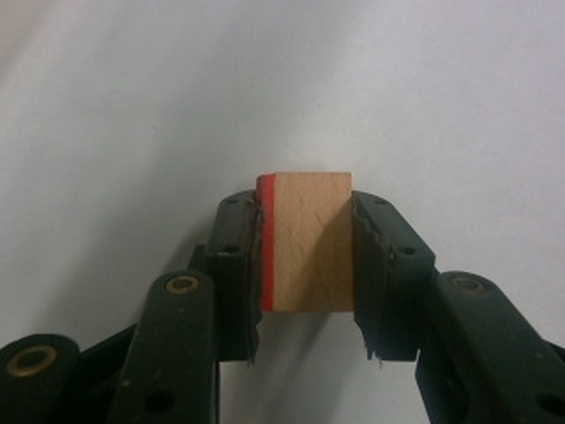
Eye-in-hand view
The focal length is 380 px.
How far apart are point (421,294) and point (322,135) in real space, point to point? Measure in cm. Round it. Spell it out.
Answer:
Seven centimetres.
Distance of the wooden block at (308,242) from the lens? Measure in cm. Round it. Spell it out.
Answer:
Nine centimetres.
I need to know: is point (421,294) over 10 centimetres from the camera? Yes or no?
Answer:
No.
